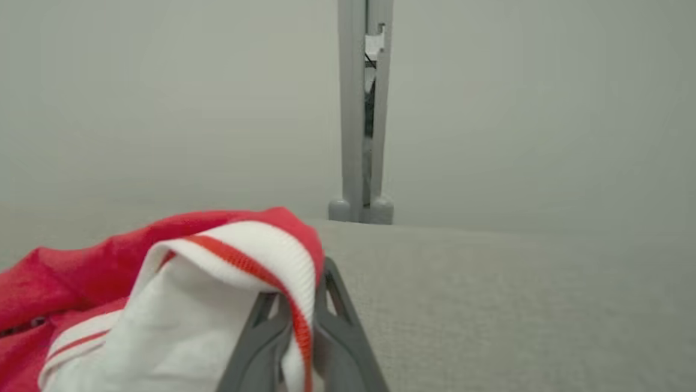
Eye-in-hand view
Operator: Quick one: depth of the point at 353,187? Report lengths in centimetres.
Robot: 65.7 cm.
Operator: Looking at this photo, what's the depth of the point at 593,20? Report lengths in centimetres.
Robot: 49.4 cm.
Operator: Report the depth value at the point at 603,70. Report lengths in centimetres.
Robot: 51.7 cm.
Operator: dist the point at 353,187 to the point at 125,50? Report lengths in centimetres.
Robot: 43.5 cm.
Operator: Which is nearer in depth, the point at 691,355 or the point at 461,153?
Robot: The point at 691,355.
